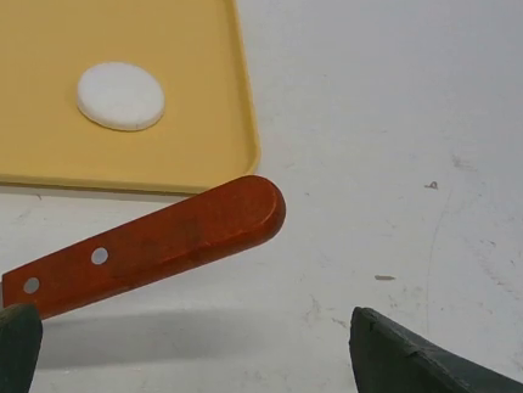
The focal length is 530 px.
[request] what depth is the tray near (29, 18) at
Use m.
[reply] Approx. 0.360 metres
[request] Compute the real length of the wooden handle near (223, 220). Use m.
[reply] Approx. 0.111 metres
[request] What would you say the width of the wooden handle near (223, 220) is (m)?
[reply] Approx. 0.024 metres
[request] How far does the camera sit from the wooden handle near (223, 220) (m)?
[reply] Approx. 0.189 metres
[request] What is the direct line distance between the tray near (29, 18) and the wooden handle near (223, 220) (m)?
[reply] Approx. 0.263 metres
